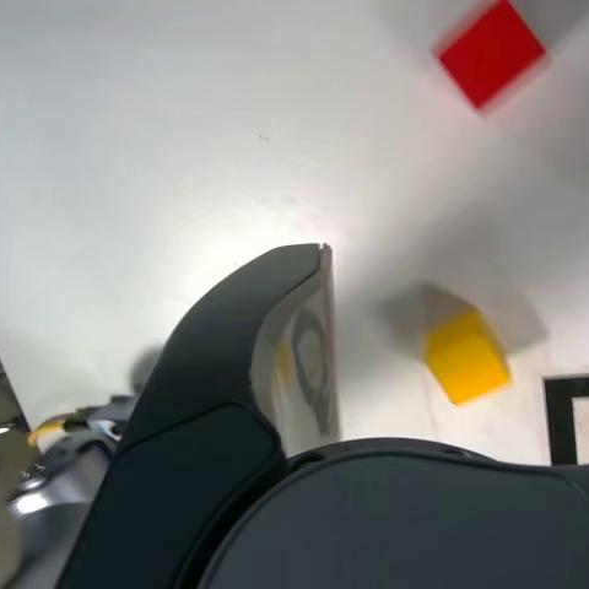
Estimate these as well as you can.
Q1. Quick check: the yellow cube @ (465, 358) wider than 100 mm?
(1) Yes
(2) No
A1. (2)

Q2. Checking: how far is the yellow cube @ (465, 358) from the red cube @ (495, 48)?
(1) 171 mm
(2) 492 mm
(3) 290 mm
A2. (1)

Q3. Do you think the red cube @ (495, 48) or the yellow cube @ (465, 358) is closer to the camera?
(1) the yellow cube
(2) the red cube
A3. (2)

